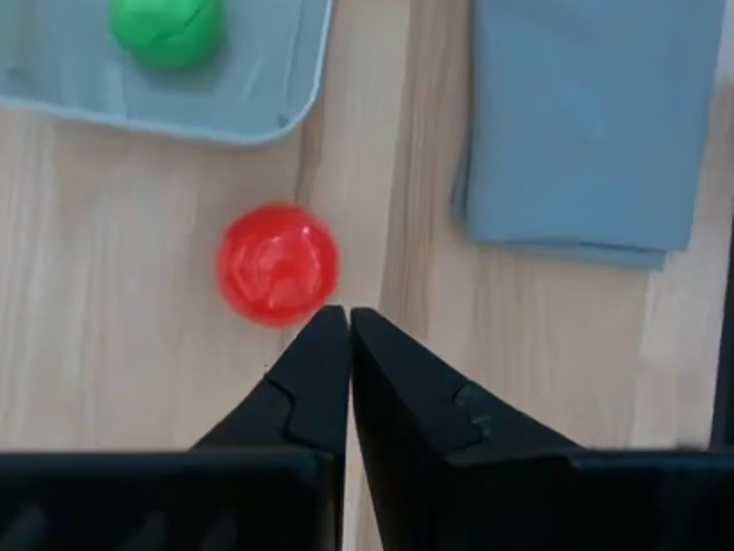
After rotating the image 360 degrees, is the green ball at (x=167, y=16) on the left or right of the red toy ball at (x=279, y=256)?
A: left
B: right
A
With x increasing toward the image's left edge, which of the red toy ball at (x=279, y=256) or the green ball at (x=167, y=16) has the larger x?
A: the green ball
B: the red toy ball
A
